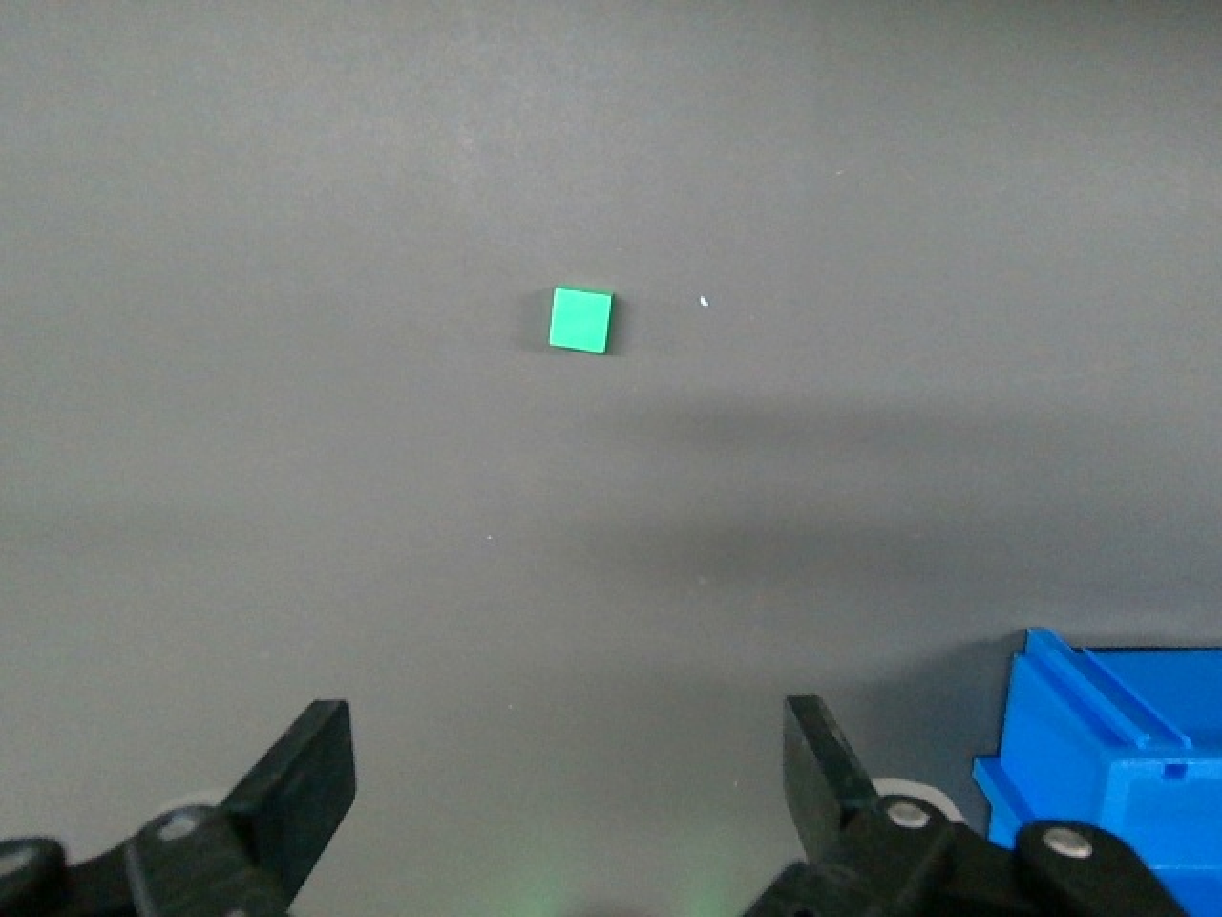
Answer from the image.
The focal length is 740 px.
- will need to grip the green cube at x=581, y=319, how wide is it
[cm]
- 3.8 cm
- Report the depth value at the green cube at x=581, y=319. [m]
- 0.470 m or so.
